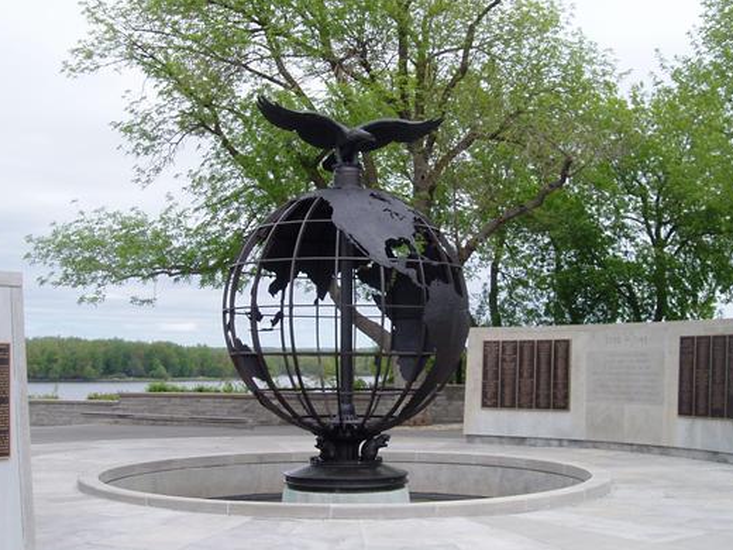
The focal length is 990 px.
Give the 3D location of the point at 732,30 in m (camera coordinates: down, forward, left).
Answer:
(-4.89, 19.88, -7.31)

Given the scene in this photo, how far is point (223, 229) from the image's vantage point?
967 inches

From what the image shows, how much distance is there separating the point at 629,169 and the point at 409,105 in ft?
36.5

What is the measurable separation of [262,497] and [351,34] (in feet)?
39.1

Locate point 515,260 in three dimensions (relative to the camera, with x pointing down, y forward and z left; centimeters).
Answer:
(-47, 3173, -476)

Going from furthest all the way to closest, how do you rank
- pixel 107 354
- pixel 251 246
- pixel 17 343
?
pixel 107 354
pixel 251 246
pixel 17 343

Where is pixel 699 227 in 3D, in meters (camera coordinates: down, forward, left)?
(-1.43, 29.96, -10.09)

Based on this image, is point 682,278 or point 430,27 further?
point 682,278

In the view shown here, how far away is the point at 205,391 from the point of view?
1141 inches

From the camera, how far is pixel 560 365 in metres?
18.0

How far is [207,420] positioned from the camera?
25.8m

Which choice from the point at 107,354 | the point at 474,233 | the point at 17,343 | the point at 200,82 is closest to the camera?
the point at 17,343

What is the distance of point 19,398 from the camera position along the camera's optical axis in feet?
24.1

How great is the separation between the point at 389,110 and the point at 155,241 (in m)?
7.39

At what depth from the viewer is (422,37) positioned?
22.8m

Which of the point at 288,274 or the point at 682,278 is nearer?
the point at 288,274

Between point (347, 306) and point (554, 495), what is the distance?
3008 millimetres

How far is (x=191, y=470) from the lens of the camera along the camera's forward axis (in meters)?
14.2

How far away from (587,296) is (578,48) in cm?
960

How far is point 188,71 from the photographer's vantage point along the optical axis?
2219cm

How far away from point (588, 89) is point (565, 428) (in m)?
8.92

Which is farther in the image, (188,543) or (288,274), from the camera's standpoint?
(288,274)

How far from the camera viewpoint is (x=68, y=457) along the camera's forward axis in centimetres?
1587
